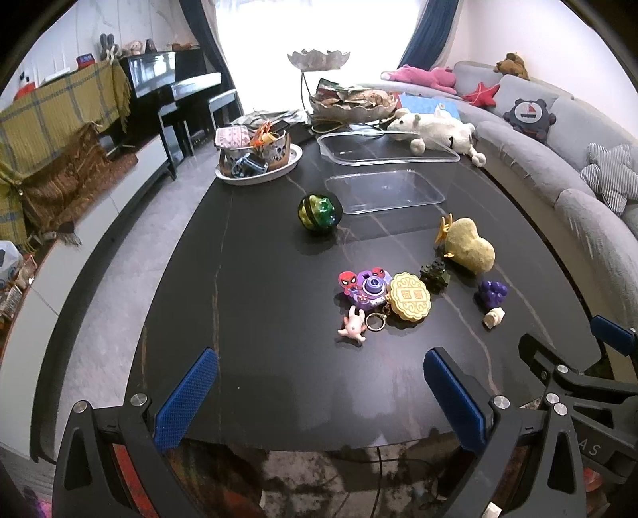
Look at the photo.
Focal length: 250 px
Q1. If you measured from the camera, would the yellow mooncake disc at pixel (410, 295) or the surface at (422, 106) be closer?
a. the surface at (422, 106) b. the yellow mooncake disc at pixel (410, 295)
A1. b

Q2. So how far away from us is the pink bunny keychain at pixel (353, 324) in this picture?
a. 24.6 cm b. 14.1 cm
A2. a

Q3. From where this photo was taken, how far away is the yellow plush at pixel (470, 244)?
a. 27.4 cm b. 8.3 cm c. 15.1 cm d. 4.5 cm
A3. a

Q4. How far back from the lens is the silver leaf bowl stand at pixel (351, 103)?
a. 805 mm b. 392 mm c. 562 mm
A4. c

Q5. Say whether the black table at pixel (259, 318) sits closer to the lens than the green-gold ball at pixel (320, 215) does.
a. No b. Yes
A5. b

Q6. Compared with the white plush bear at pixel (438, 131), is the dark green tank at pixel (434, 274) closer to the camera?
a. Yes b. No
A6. a

